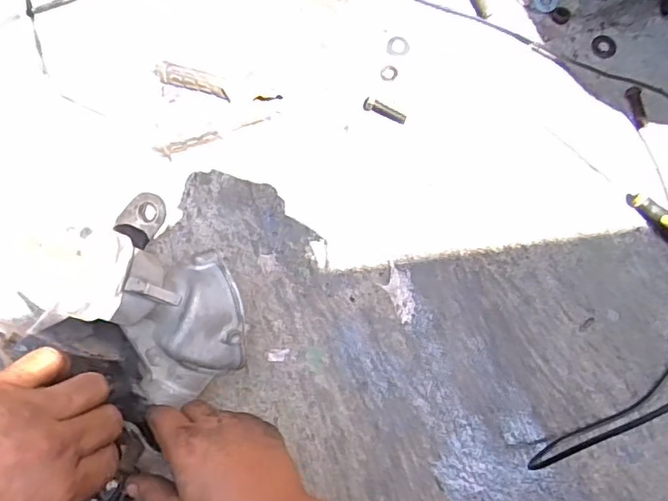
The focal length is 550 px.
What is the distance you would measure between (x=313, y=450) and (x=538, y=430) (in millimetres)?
216

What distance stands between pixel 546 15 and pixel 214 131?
16.03 inches

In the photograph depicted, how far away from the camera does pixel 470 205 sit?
0.58m

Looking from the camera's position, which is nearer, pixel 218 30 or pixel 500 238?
pixel 500 238

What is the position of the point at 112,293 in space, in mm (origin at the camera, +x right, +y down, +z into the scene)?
(-154, 30, 382)

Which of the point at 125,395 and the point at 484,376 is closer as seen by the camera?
the point at 125,395

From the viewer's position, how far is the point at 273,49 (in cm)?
62.0

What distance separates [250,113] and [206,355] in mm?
262

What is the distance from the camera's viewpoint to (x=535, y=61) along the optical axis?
2.027 ft

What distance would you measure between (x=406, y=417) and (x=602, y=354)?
21.0cm

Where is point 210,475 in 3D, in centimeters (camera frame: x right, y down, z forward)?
(-7.7, 14.1, 34.3)

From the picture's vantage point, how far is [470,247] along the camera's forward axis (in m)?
0.56

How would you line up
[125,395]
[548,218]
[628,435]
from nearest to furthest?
[125,395], [628,435], [548,218]

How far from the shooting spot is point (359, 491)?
0.50 m

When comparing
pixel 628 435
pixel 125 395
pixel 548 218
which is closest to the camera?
pixel 125 395

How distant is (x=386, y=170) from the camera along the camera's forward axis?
23.10 inches

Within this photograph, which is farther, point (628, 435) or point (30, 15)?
point (30, 15)

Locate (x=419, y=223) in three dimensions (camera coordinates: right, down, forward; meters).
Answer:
(0.090, -0.028, 0.571)

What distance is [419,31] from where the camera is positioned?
0.63m

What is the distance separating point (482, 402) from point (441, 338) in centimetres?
7.2

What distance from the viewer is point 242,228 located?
563mm

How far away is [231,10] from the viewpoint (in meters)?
0.63

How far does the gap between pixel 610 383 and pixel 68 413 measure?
18.88 inches
